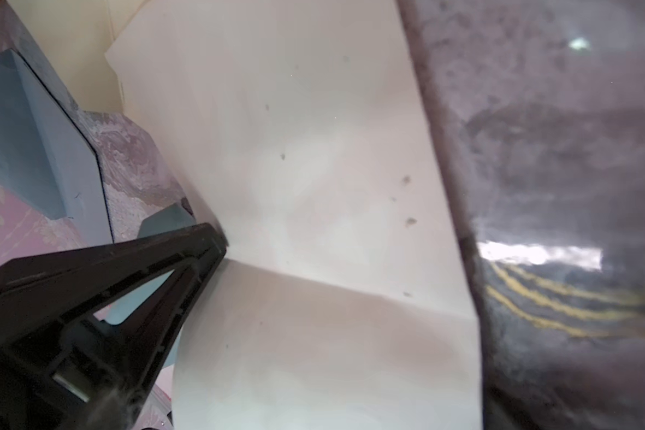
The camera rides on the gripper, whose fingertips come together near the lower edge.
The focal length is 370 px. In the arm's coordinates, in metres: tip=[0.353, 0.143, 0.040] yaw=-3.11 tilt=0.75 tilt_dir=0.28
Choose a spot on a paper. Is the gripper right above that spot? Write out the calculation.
Paper: pixel (306, 66)
Where the gripper would land: (367, 327)
Error right in the image: about -0.025 m
Error up in the image: about 0.072 m
Image right, in the arm's axes = (cos(yaw), sin(yaw)) = (cos(-3.11), sin(-3.11)) = (-1.000, -0.032)
Image up, in the arm's axes = (-sin(yaw), cos(yaw)) = (0.032, -1.000)
Move = error right * image right + error up * image up = -0.025 * (-1.000, -0.032) + 0.072 * (0.032, -1.000) = (0.027, -0.071) m
Goal = tip + move = (0.353, 0.143) + (0.027, -0.071) = (0.380, 0.072) m
Distance to move = sqrt(0.027^2 + (-0.071)^2) = 0.076 m
Lined up (within 0.02 m)? 0.076 >= 0.02, so no
